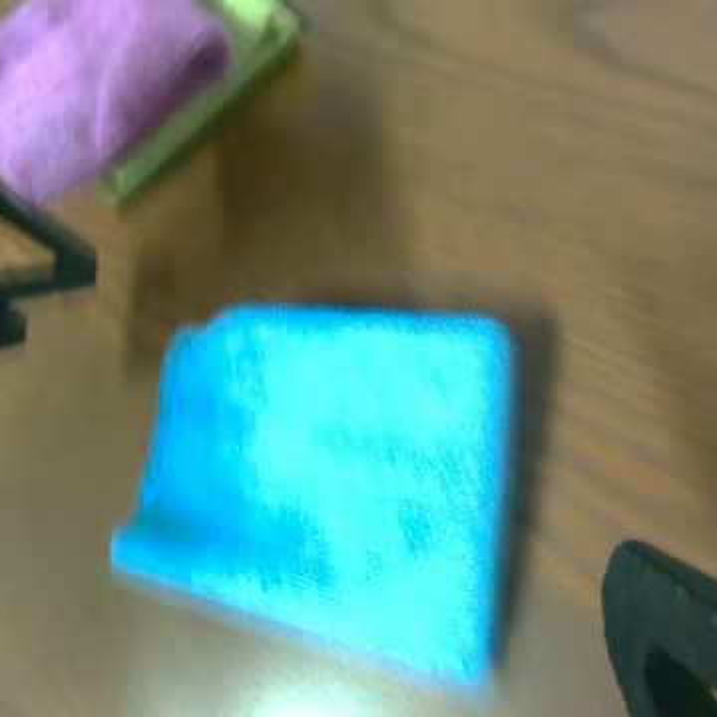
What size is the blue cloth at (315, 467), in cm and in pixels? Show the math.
True size ≈ 12.3 cm
Edges: (297, 631), (333, 308)
Apparent size = √((333 − 297)² + (631 − 308)²) = 325 px
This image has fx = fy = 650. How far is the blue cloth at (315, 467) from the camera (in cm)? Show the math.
Depth = focal length × true size ÷ apparent size = 650 × 12.3 ÷ 325 = 24.6 cm
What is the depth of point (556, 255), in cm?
27.7
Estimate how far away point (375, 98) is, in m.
0.348
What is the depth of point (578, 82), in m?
0.299
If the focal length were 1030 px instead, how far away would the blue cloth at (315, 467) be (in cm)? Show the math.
Depth = focal length × true size ÷ apparent size = 1030 × 12.3 ÷ 325 = 39.0 cm
